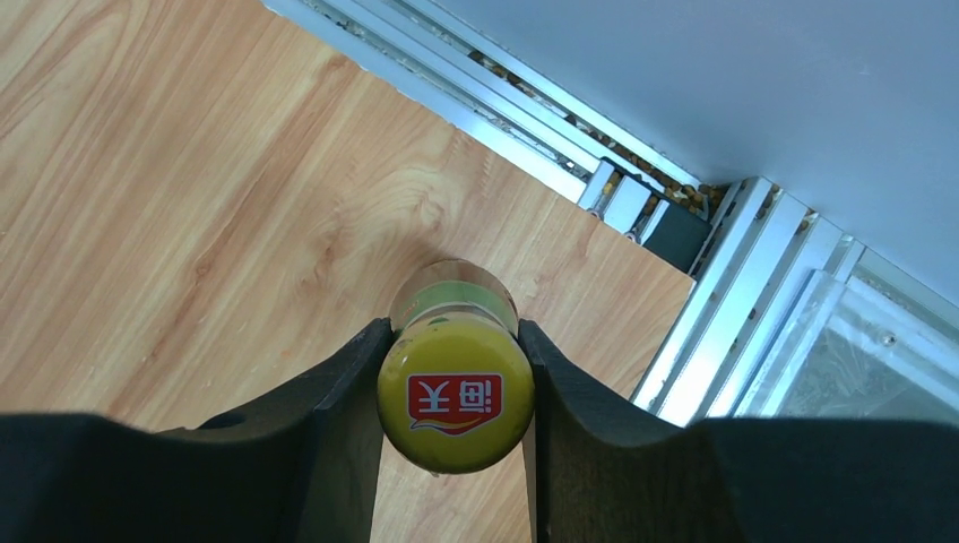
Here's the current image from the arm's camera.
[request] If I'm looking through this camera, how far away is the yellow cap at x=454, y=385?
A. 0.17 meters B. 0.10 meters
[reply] B
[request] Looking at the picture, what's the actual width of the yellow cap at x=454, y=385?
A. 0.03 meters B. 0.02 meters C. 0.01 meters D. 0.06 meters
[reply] A
